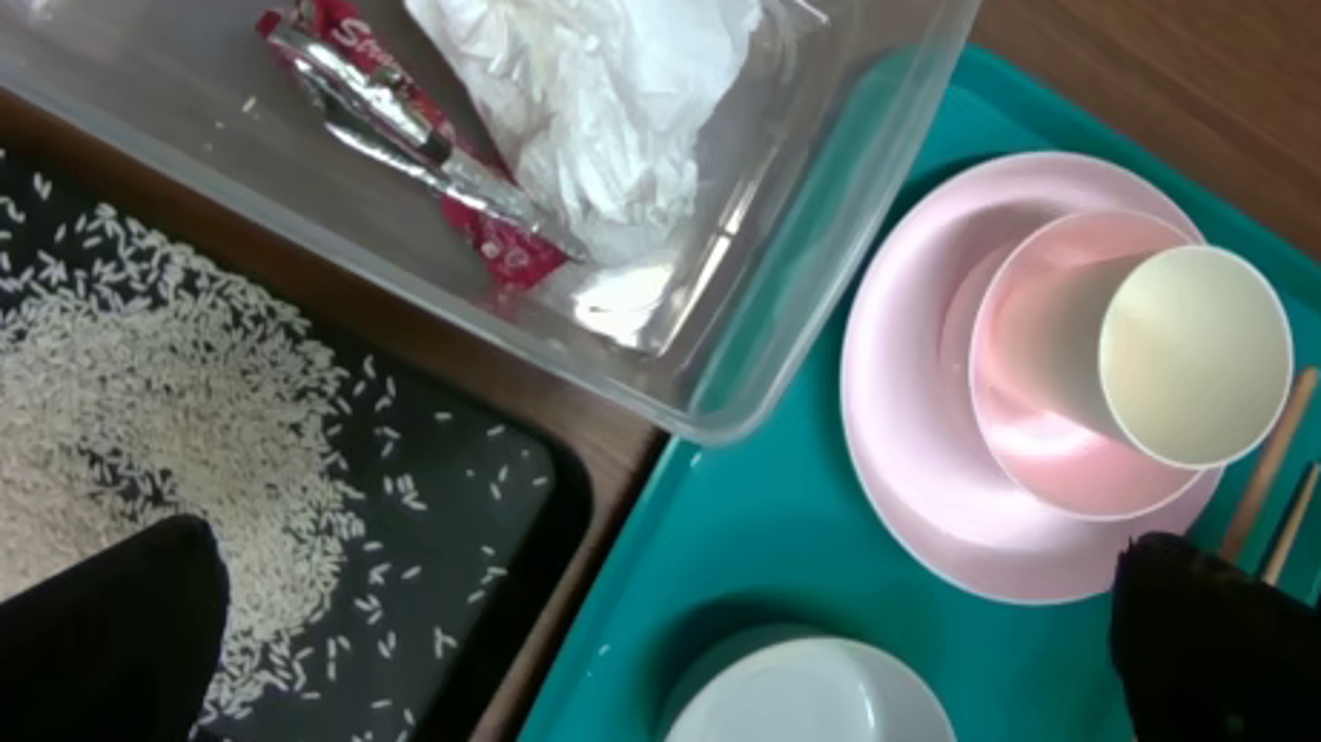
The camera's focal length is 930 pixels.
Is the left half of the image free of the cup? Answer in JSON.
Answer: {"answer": "yes"}
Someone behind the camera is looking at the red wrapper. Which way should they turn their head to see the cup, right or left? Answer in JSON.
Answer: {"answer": "right"}
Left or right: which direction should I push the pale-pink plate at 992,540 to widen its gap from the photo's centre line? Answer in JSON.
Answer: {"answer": "right"}
